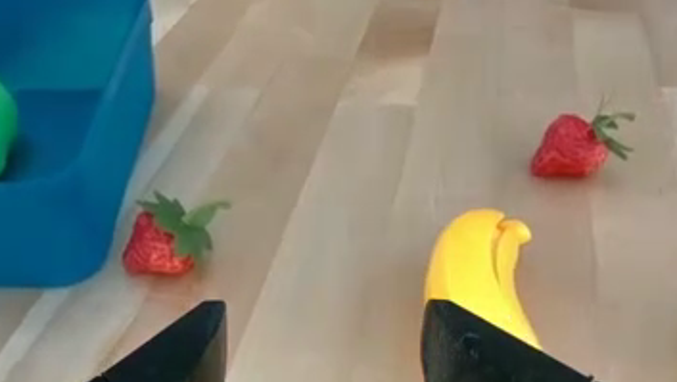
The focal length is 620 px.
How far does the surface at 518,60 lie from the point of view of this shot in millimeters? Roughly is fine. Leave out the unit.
425

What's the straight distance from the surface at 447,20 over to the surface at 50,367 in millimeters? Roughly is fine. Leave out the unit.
362

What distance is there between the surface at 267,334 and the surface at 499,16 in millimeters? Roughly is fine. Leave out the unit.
328

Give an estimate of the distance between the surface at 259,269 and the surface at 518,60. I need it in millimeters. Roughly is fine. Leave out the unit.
246

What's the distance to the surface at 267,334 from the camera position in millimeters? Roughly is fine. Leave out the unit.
246

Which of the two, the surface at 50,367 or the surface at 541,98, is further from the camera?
surface at 541,98

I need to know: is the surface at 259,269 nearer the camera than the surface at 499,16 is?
yep

